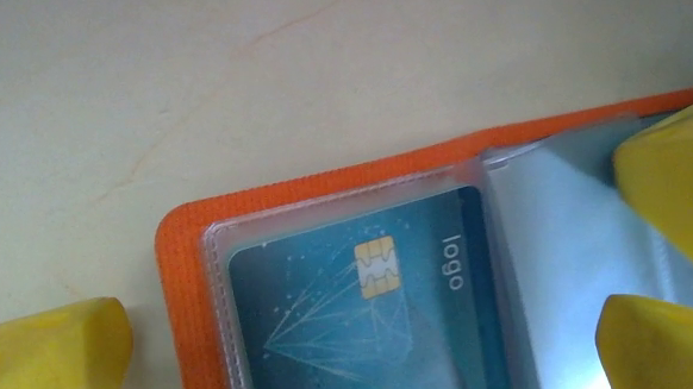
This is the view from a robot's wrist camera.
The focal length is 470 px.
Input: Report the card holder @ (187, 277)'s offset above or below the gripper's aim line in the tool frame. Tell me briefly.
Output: Around 7 mm up, I think.
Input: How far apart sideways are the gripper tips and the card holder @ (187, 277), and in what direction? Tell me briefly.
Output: Probably 35 mm to the left.
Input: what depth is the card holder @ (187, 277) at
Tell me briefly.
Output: Somewhere near 94 mm.
